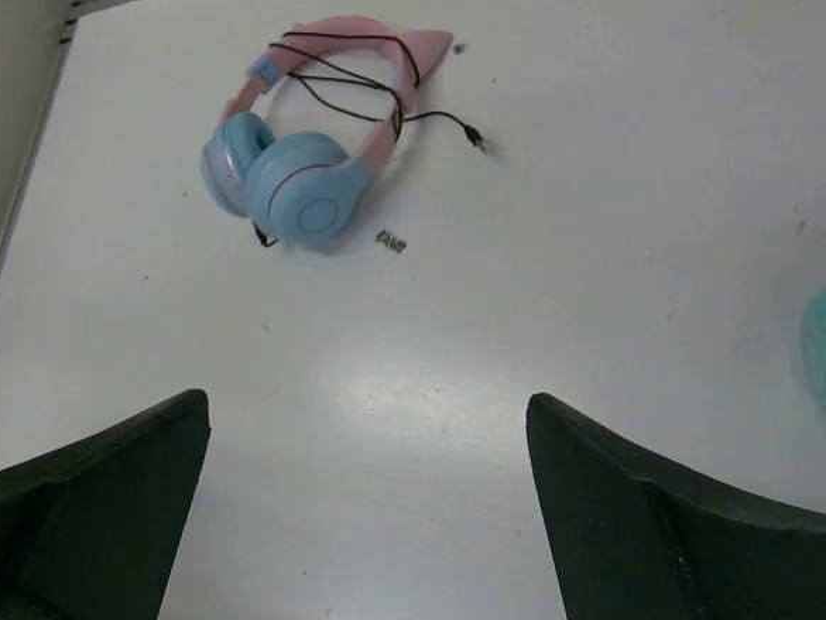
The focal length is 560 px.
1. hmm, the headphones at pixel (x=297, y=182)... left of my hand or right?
Left.
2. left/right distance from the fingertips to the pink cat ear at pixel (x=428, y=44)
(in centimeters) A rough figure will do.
4 centimeters right or so.
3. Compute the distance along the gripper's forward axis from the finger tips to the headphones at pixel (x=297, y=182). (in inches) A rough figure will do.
Roughly 10 inches.
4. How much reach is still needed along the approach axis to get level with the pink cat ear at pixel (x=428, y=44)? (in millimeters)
About 396 millimeters along the axis.
